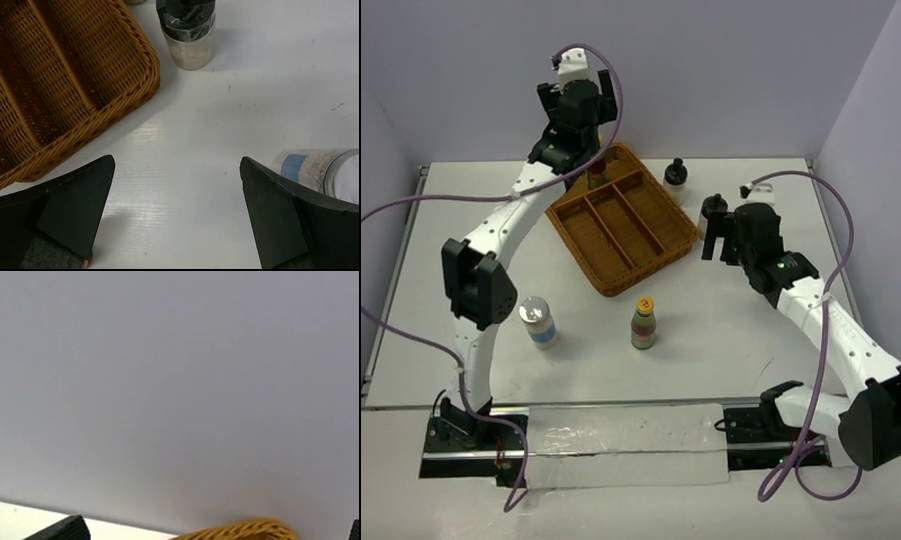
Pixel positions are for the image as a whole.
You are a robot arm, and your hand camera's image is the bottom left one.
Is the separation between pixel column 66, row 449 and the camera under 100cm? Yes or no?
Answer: Yes.
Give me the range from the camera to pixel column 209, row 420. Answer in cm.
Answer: 36.3cm.
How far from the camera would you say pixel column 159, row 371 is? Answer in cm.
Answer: 33.6cm.
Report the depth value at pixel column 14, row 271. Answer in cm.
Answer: 30.2cm.
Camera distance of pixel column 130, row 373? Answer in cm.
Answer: 34.4cm.
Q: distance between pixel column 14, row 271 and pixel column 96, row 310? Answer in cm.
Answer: 5.0cm.
